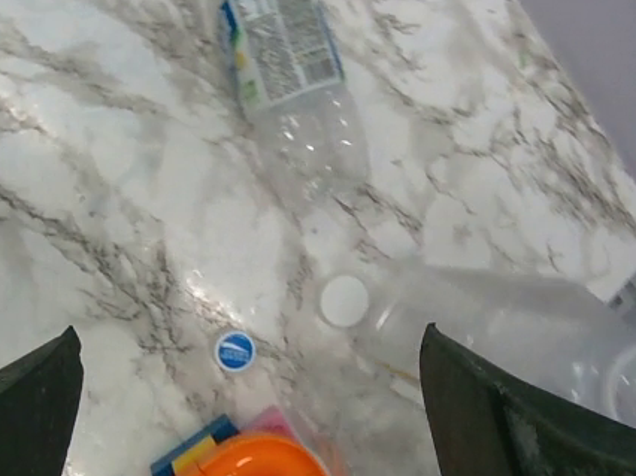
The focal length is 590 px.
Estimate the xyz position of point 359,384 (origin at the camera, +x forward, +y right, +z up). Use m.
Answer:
(0.449, 0.031, -0.113)

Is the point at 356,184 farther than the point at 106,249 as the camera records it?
Yes

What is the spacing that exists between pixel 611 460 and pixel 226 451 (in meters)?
0.323

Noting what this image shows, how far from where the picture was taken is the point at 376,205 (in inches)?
17.91

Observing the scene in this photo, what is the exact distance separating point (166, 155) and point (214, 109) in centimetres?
4.7

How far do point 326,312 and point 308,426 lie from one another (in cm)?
8.8

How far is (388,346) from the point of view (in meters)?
0.458

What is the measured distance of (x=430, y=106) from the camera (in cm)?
47.1

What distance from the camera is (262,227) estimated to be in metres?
0.425

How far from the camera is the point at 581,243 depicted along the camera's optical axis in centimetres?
51.8

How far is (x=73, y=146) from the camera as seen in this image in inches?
15.05

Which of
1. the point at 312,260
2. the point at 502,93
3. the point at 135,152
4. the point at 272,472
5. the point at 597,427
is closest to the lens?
the point at 597,427

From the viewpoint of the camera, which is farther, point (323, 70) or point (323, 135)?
point (323, 135)

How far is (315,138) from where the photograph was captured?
41.2cm

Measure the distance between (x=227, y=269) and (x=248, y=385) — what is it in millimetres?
87

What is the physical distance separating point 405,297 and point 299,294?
0.087 meters

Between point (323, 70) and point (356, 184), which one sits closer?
point (323, 70)

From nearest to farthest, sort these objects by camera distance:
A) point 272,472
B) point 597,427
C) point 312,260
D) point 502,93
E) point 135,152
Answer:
point 597,427 < point 272,472 < point 135,152 < point 312,260 < point 502,93

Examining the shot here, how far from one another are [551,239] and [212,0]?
0.332 meters

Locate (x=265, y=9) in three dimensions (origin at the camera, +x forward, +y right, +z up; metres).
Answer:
(0.360, -0.033, 0.138)

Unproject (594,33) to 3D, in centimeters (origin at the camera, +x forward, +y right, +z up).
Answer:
(47.4, 21.3, 15.7)

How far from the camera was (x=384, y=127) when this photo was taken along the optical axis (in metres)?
0.458

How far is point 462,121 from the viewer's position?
48.0 cm
